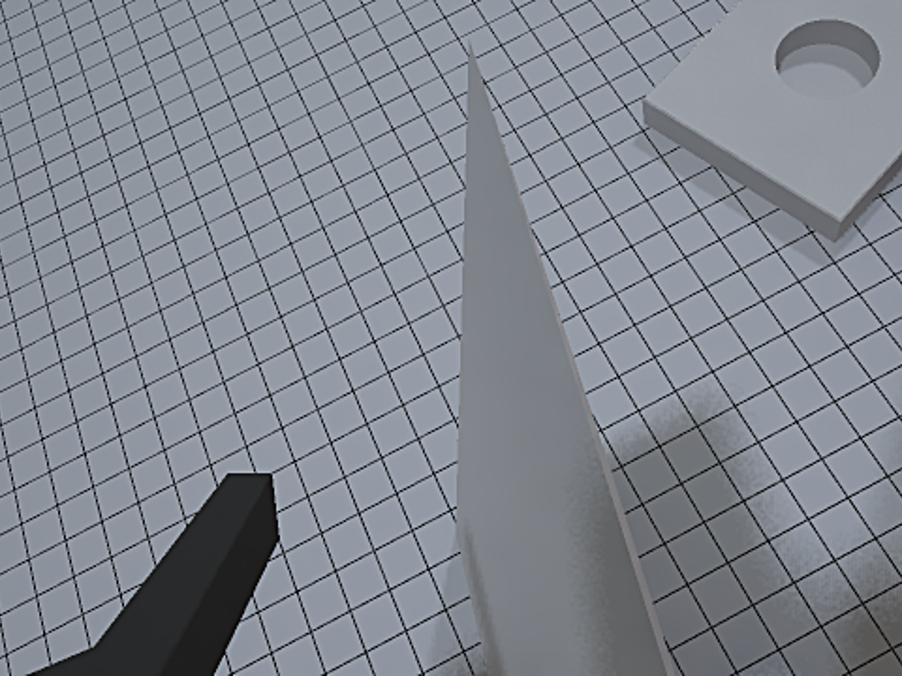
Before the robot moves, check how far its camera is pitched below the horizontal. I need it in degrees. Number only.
62
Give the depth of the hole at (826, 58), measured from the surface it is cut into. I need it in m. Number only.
0.01
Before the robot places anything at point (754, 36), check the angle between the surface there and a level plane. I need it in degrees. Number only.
0
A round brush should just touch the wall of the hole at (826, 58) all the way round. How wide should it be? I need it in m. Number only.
0.03
